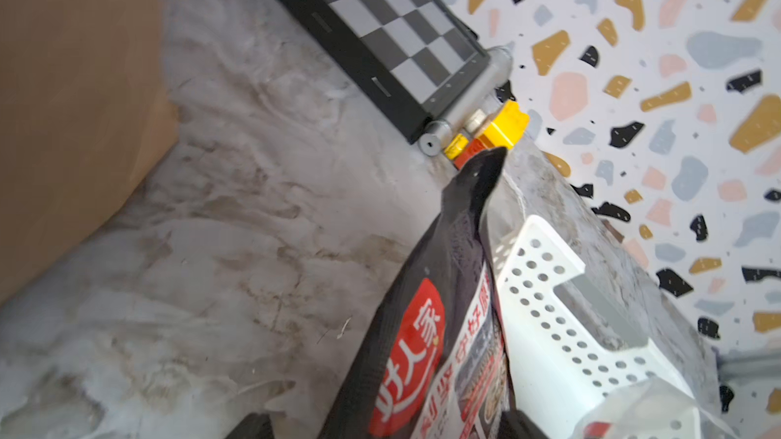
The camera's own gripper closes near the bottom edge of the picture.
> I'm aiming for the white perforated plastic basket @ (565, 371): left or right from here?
Right.
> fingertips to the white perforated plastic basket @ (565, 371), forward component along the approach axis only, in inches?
Approximately 6.9 in.
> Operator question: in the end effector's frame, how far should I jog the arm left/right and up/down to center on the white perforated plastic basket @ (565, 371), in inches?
Right 6.8 in and down 6.5 in.
